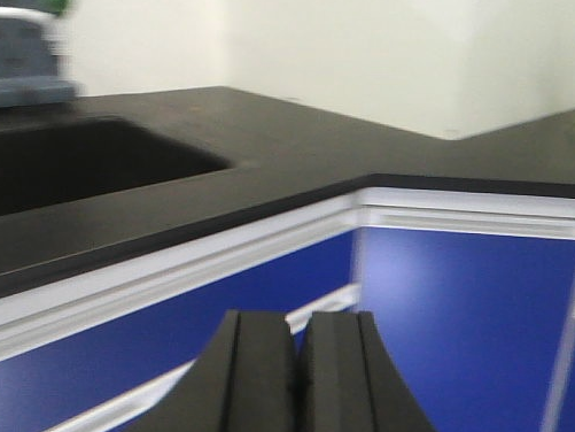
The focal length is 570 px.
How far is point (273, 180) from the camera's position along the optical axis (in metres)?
0.806

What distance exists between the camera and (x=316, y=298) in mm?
850

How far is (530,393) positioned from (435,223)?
1.256 feet

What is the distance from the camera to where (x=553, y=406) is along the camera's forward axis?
100.8cm

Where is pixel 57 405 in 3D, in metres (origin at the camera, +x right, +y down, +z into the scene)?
(-0.245, 0.202, 0.620)

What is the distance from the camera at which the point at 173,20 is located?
1406 mm

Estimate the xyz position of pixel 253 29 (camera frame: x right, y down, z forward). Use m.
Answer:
(-0.085, -0.467, 1.413)

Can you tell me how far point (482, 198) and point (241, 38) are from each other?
838 millimetres

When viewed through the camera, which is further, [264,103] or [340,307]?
[264,103]

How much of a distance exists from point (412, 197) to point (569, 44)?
74.5 cm

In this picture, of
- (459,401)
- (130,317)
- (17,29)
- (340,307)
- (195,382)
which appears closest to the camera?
(195,382)

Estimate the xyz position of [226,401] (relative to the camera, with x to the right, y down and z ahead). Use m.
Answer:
(-0.009, 0.029, 0.089)

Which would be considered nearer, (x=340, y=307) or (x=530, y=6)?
(x=340, y=307)

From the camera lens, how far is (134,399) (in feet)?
2.222

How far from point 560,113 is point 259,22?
0.758 m

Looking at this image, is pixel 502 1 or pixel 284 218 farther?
pixel 502 1

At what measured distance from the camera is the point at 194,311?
2.306ft

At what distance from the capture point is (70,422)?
2.084 ft

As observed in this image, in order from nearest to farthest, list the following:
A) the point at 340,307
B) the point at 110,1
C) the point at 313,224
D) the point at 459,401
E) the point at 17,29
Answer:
the point at 313,224 → the point at 340,307 → the point at 459,401 → the point at 17,29 → the point at 110,1

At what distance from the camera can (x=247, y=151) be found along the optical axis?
36.98 inches

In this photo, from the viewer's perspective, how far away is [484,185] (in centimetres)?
85.4

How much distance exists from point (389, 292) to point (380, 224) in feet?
0.412

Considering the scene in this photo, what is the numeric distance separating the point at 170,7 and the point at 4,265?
39.71 inches
